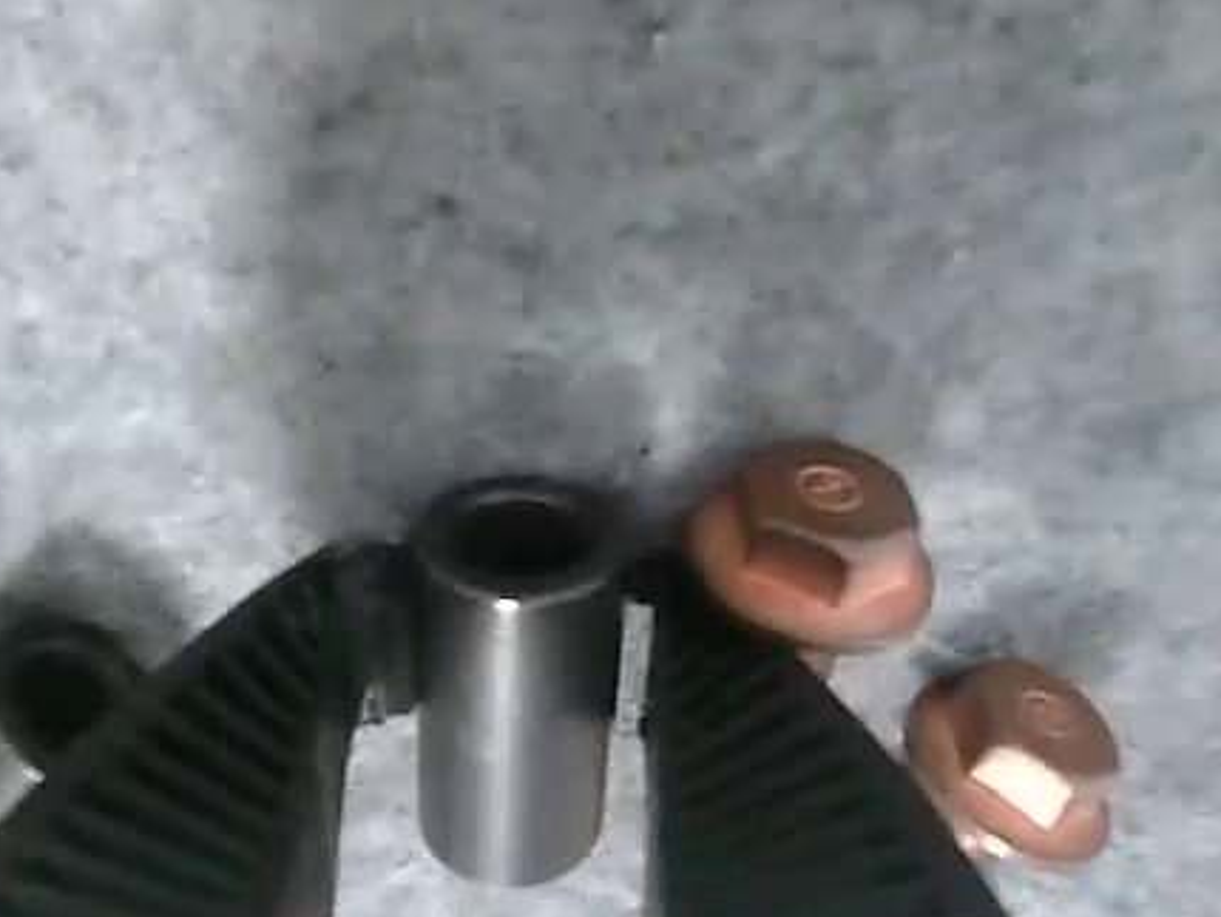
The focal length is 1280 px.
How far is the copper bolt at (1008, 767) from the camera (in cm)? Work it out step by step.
Actual span ≈ 1.8 cm
Endpoints: (997, 854), (1023, 663)
Span in the image = sqrt((1023 - 997)^2 + (854 - 663)^2) = 193 px
Distance = focal length * actual span / span in the image = 1280 * 1.8 / 193 = 11.9 cm
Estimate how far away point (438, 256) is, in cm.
10.6
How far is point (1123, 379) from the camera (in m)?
0.114
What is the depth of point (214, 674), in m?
0.101
